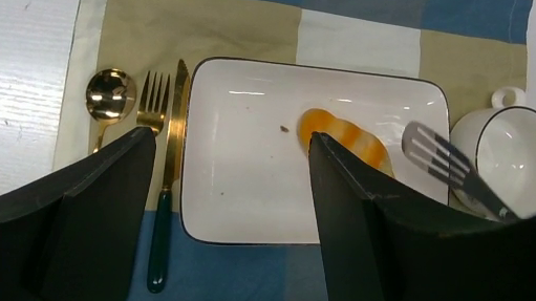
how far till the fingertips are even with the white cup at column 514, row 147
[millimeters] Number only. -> 145
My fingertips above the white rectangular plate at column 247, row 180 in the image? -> yes
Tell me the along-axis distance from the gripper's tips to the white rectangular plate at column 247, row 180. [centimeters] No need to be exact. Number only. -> 9
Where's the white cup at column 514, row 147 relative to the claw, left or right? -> right
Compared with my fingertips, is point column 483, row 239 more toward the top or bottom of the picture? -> bottom
